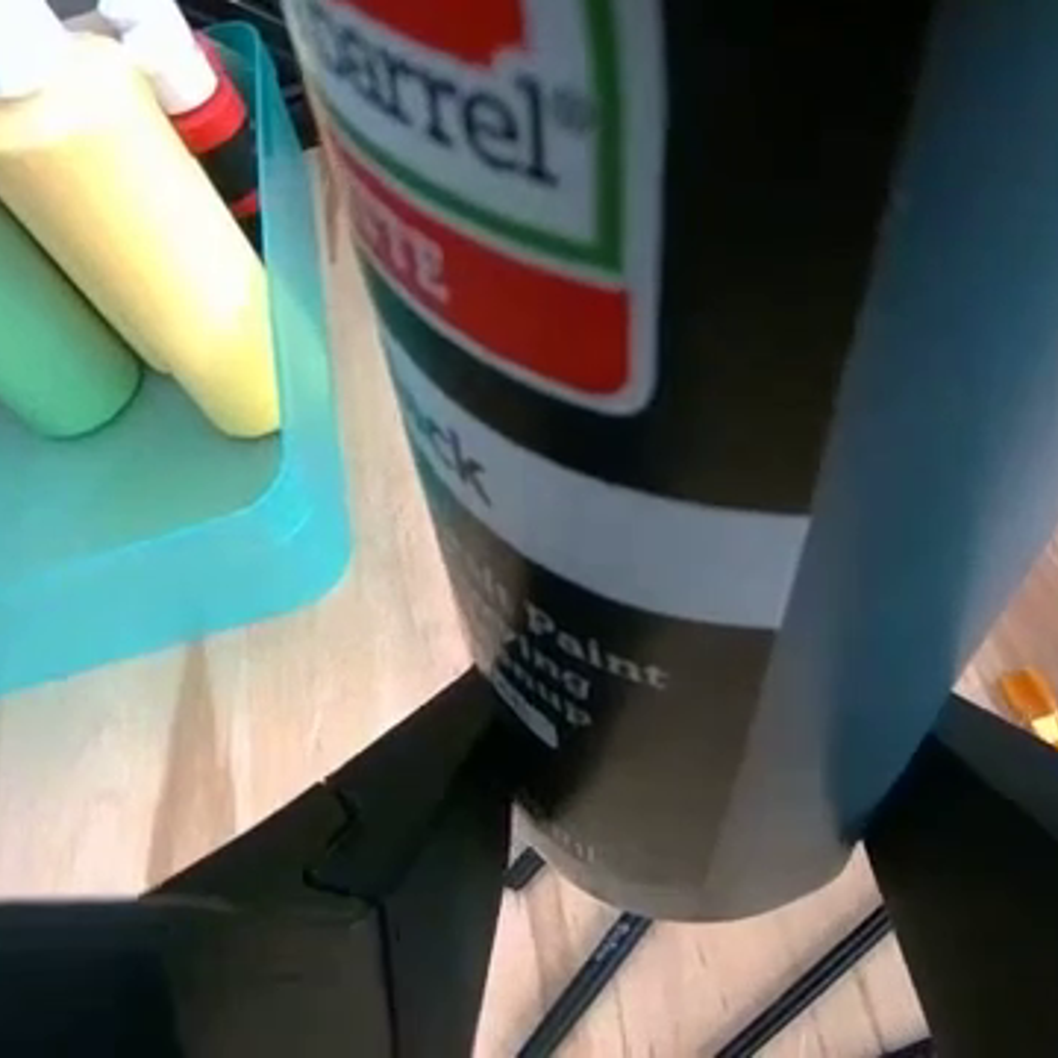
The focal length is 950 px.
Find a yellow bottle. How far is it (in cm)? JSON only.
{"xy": [77, 157], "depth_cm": 26.1}
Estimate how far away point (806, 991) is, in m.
0.24
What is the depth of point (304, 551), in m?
0.30
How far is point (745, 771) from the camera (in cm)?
6.8
